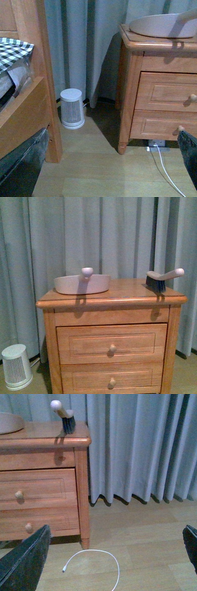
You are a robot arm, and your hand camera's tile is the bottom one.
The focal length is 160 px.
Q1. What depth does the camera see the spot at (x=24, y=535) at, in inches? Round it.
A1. About 26 in from the camera.

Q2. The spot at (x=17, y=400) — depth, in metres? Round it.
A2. Looks like 0.73 m.

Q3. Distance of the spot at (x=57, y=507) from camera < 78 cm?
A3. yep

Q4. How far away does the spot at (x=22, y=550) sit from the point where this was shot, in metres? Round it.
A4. Looks like 0.08 m.

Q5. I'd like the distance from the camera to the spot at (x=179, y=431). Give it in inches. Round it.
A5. That's 33 in.

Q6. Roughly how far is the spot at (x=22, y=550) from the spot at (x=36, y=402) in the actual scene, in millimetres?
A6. Estimated: 828 mm.

